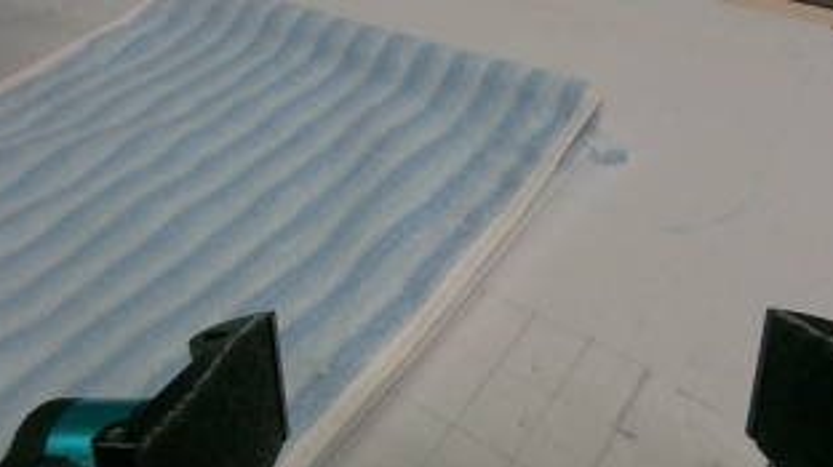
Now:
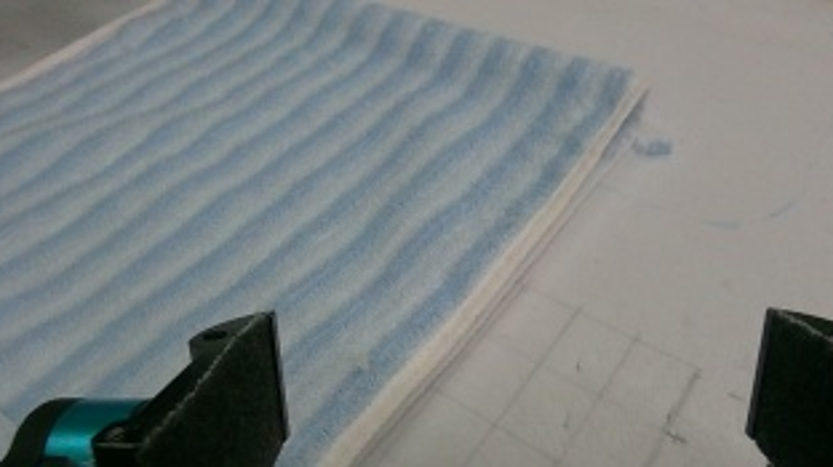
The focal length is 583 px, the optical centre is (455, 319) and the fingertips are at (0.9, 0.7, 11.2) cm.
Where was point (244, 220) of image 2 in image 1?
[210, 231]
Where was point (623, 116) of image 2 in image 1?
[578, 125]
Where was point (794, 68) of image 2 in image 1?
[745, 77]
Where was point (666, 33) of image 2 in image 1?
[621, 45]
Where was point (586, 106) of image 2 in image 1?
[544, 116]
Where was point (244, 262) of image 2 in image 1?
[209, 273]
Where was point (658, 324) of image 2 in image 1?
[611, 325]
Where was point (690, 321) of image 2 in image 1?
[642, 322]
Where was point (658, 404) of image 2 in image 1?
[610, 402]
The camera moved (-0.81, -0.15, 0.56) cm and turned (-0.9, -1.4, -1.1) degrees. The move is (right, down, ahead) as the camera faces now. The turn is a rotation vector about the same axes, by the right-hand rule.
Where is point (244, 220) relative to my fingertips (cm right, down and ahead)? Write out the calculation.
In image 1: (210, 231)
Lens distortion: small
Without the rotation = (210, 231) rotated by (0.9, 1.4, 1.1) degrees = (228, 218)
Disparity in x = 228 − 244 = -16 px
Pixels from centre = 228 − 455 = -227 px
Depth = (focal length × move right − pixels from centre × move ahead) / disparity = (583 × (-0.81) − (-227) × 0.56) / (-16) = (-472.23 − (-127.12)) / (-16) = -345.11 / (-16) = 21.6 cm
Right of the camera = (x − centre x) × depth / focal length = (244 − 455) × 21.6 / 583 = -7.8 cm
Down from the camera = (y − centre y) × depth / focal length = (220 − 319) × 21.6 / 583 = -3.7 cm
From the fingertips = (right, down, depth) − fingertips = (-7.8, -3.7, 21.6) − (0.9, 0.7, 11.2) = (-8.7, -4.4, 10.4) cm
Between the fingers? no
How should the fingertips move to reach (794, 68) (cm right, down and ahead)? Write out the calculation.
In image 1: (745, 77)
Lens distortion: small
Without the rotation = (745, 77) rotated by (0.9, 1.4, 1.1) degrees = (770, 69)
Disparity in x = 770 − 794 = -24 px
Pixels from centre = 770 − 455 = 315 px
Depth = (focal length × move right − pixels from centre × move ahead) / disparity = (583 × (-0.81) − 315 × 0.56) / (-24) = (-472.23 − 176.4) / (-24) = -648.63 / (-24) = 27.0 cm
Right of the camera ≈ 15.9 cm
Down from the camera ≈ -11.8 cm
From the fingertips = (right, down, depth) − fingertips = (15.9, -11.8, 27.0) − (0.9, 0.7, 11.2) = (15.0, -12.5, 15.8) cm
Between the fingers? no
